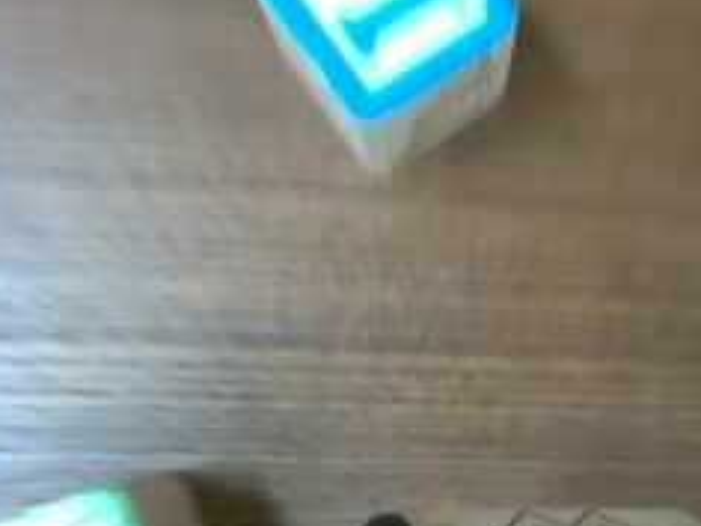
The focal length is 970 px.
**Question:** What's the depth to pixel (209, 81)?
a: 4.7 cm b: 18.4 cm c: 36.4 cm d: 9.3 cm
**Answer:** b

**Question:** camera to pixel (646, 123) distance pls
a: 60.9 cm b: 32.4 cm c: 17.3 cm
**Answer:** c

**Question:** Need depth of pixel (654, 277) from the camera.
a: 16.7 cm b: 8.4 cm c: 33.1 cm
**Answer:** a

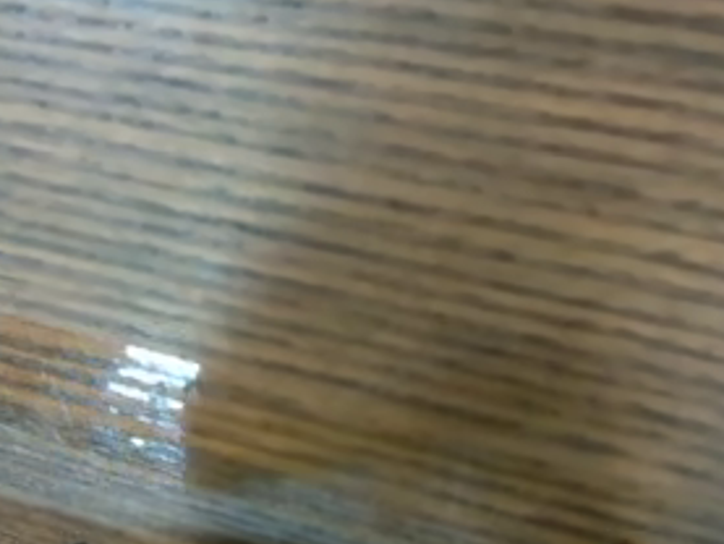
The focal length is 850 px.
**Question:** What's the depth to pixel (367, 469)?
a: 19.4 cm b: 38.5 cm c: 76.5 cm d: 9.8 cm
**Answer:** d

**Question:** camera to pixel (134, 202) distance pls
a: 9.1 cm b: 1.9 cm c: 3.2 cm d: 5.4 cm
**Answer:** a

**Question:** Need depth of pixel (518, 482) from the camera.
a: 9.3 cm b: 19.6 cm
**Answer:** a

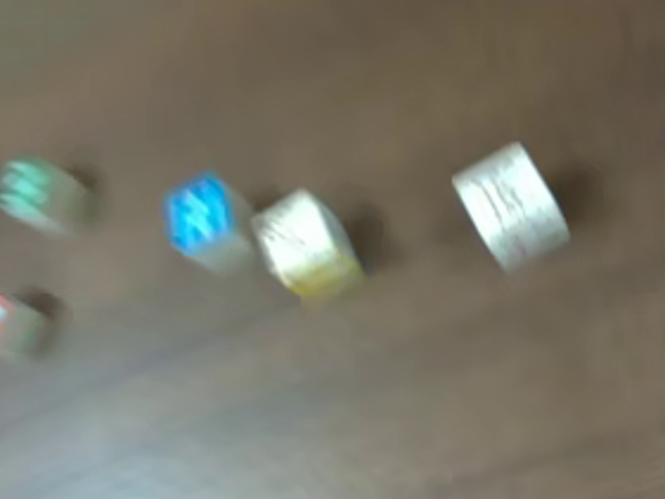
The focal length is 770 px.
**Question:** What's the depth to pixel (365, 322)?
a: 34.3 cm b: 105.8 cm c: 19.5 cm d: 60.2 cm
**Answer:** a

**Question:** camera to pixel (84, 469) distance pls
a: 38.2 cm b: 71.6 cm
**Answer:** a

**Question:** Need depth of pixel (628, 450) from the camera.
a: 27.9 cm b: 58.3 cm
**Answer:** a

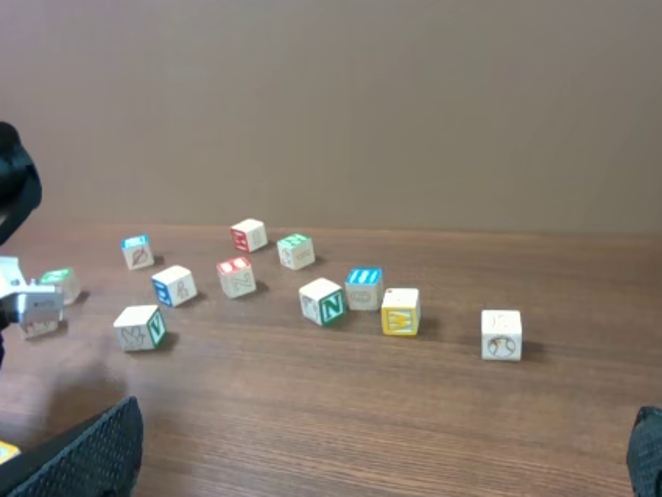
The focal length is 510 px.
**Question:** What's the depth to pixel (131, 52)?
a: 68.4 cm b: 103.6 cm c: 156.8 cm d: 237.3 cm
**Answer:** a

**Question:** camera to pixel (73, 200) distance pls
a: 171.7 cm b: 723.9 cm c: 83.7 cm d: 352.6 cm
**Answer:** c

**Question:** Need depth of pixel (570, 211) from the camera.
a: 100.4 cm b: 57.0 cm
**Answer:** b

